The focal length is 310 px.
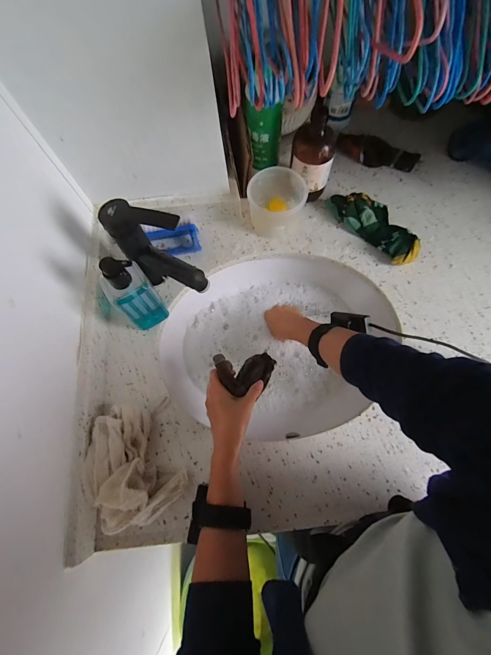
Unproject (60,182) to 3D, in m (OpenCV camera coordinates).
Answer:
(-0.278, -0.218, 0.465)

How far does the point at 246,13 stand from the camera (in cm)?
34.9

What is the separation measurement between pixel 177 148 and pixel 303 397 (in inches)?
18.75

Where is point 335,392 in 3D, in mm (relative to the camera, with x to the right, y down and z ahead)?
(168, 122, 574)

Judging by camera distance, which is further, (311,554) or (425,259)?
(425,259)

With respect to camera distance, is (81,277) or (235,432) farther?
(81,277)

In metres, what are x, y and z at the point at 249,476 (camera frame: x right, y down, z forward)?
(0.005, 0.220, 0.451)

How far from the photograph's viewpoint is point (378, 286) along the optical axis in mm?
543

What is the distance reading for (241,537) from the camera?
14.07 inches

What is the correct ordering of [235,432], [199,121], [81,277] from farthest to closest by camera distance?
[81,277] > [199,121] > [235,432]

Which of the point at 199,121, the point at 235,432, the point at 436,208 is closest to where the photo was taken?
the point at 235,432

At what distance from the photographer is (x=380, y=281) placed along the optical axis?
54.4cm

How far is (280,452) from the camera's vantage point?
46.2 cm

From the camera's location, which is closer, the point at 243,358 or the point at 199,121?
the point at 199,121

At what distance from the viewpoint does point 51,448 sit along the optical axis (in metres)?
0.41

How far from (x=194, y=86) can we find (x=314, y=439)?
53.4 centimetres

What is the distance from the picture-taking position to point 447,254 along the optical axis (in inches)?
21.98

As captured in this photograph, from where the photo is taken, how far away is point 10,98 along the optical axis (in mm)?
377

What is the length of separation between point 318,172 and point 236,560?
582 millimetres

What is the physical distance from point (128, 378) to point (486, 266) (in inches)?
25.67

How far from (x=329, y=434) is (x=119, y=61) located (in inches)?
23.53

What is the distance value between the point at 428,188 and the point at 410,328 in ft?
0.95

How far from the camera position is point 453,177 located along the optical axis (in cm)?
61.0
